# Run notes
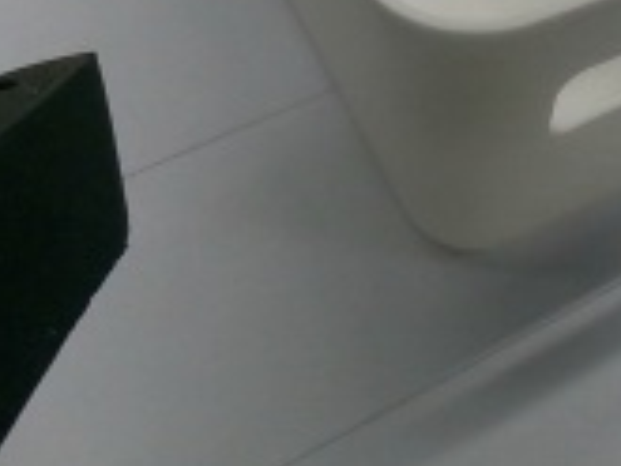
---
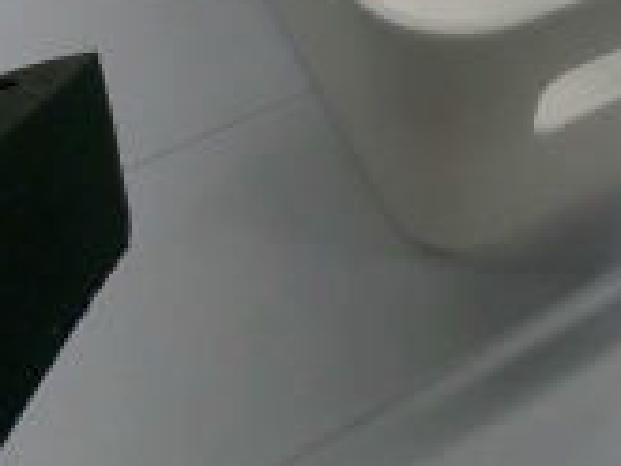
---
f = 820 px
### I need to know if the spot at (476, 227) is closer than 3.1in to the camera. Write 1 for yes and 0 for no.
0

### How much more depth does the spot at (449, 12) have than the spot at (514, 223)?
~1.8in.

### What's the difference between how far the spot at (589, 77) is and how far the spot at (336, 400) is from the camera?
~1.2in.

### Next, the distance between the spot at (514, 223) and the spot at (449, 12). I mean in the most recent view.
~3.2in.

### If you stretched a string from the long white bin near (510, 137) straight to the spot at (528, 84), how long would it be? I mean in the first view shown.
~0.7in.

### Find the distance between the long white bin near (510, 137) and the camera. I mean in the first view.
~6.1in.

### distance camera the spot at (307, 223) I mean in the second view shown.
~8.7in.

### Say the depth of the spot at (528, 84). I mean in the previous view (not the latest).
~5.5in.

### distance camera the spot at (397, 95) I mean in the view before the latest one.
~6.1in.

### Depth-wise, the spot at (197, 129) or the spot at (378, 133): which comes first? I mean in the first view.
The spot at (378, 133).

